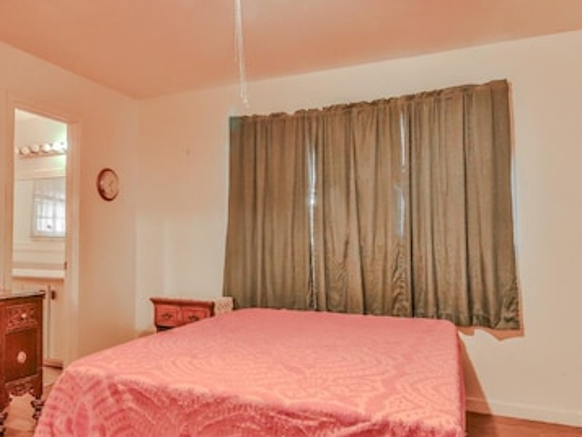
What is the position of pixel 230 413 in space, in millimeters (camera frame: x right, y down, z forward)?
(-211, 665, 1651)

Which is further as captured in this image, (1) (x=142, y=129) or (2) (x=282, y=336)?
(1) (x=142, y=129)

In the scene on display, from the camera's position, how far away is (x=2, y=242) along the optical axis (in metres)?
3.08

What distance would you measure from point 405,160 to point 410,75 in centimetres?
65

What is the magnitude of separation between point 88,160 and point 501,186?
3.11 metres

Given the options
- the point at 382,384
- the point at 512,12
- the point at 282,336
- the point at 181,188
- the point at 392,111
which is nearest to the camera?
the point at 382,384

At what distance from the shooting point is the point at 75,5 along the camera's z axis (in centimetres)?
267

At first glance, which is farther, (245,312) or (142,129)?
(142,129)

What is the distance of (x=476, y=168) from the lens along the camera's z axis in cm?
351

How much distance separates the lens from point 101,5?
2.70 m

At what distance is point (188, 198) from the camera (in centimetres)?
444

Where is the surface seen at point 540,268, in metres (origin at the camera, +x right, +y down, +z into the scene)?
(1.58, 0.33, 3.46)

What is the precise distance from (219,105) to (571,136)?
8.62 ft

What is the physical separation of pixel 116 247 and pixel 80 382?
2.54m

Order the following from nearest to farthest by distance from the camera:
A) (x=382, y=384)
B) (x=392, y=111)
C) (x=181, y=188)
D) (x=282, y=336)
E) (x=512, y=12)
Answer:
(x=382, y=384)
(x=282, y=336)
(x=512, y=12)
(x=392, y=111)
(x=181, y=188)

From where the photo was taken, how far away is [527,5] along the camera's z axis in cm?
306

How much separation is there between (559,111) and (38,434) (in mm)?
3535

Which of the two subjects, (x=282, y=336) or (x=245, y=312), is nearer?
(x=282, y=336)

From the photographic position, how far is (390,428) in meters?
1.51

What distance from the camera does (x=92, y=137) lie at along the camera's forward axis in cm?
400

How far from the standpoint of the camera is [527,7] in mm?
3079

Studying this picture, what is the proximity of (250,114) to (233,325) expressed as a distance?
1994mm

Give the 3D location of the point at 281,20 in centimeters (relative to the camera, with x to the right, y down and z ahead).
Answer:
(-8, -121, 306)
